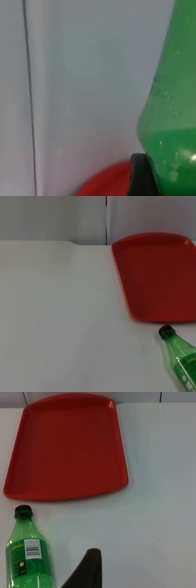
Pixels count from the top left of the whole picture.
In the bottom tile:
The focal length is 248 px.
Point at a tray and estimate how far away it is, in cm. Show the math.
Location: (68, 445)
Edge pixels: (12, 453), (121, 440)
Apparent span = √((121 − 12)² + (453 − 440)²) = 110 px
Physical span ≈ 26.0 cm
Depth = focal length × physical span ÷ apparent span = 248 × 26.0 ÷ 110 = 58.6 cm
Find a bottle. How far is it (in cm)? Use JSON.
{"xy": [27, 555], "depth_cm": 37.1}
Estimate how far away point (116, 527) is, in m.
0.457
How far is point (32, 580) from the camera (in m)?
0.349
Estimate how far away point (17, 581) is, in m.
0.347
